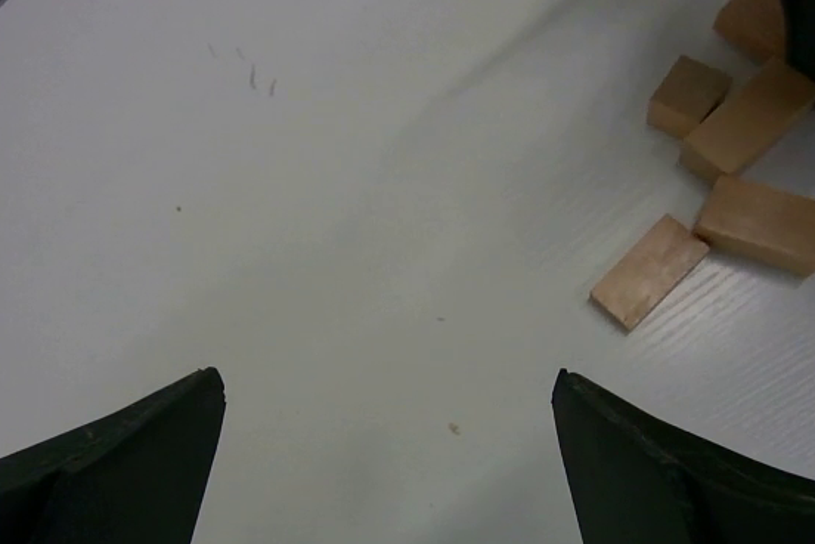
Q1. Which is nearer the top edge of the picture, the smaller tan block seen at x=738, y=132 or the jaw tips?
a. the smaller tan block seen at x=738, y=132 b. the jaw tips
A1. a

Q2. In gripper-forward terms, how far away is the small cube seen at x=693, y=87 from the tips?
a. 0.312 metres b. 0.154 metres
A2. b

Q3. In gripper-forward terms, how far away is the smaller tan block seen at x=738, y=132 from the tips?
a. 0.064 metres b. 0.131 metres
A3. b

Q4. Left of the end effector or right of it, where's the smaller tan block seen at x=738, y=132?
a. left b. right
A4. b

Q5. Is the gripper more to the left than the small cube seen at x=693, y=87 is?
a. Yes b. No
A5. a

